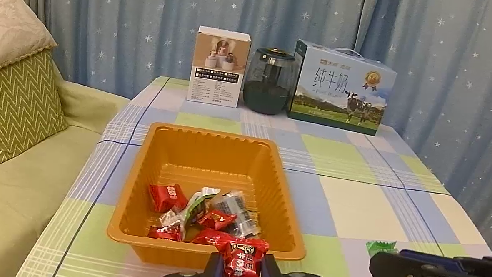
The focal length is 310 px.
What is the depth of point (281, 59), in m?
0.742
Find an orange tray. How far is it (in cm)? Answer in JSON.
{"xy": [195, 159], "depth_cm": 52.8}
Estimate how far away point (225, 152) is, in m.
0.529
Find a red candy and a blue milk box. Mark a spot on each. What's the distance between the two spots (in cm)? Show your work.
Red candy: pixel (167, 198), depth ~ 41.1 cm
Blue milk box: pixel (340, 89), depth ~ 77.9 cm
Difference in the image plane ~ 45.4 cm
Depth difference = 77.9 - 41.1 = 36.8 cm
Straight-line distance = sqrt(difference in the image plane**2 + depth difference**2) = sqrt(45.4**2 + 36.8**2) = 58.4 cm
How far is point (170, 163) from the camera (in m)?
0.525
